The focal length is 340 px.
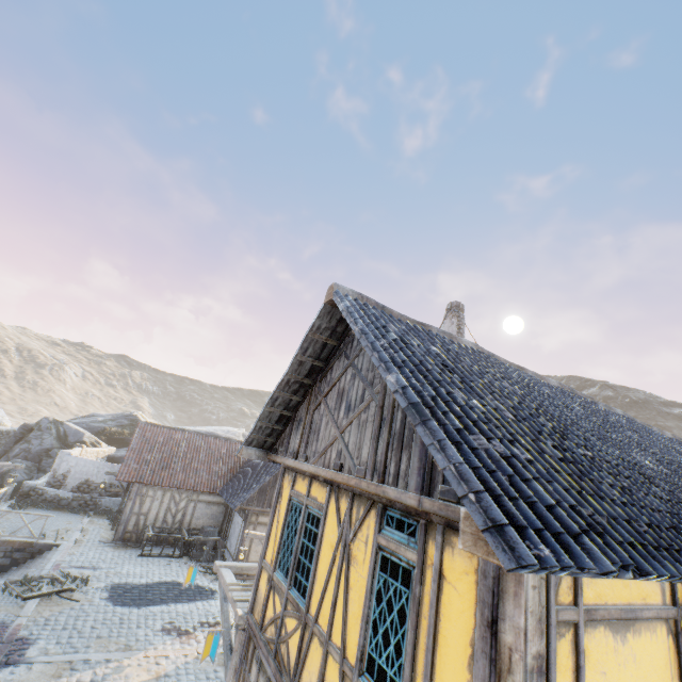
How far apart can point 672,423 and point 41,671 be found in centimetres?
11033

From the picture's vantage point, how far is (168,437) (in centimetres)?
2148

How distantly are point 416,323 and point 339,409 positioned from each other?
222 cm

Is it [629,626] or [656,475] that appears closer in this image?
[629,626]

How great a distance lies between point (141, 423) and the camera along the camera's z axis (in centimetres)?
2139

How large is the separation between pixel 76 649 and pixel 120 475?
9968 millimetres

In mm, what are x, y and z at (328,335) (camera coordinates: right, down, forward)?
(-226, -108, 6301)

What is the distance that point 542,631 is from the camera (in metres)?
2.66

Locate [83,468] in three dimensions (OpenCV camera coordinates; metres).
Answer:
(-17.07, 8.45, 22.62)

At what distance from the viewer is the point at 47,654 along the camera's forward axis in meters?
8.92

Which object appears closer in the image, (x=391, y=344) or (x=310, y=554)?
(x=391, y=344)

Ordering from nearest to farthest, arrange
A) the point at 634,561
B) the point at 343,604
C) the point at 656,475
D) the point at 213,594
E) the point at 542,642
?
the point at 634,561, the point at 542,642, the point at 343,604, the point at 656,475, the point at 213,594

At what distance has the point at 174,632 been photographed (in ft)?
36.1

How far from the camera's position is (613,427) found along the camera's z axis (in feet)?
22.4

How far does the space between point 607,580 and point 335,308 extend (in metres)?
4.74

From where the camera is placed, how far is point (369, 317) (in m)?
5.18

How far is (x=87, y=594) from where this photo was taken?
12.2 metres

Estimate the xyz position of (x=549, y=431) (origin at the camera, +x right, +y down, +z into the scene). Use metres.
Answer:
(2.66, 1.15, 4.36)

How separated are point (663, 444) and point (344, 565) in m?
8.63

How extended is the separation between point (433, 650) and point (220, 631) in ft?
17.6

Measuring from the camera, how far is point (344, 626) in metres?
4.20

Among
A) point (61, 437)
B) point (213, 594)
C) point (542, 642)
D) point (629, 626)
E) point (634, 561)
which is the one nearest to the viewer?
point (634, 561)
